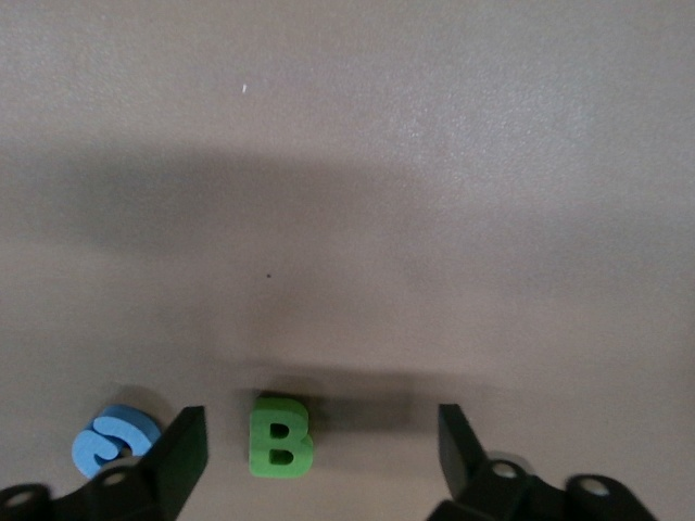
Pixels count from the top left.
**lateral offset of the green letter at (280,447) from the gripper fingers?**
left by 1.6cm

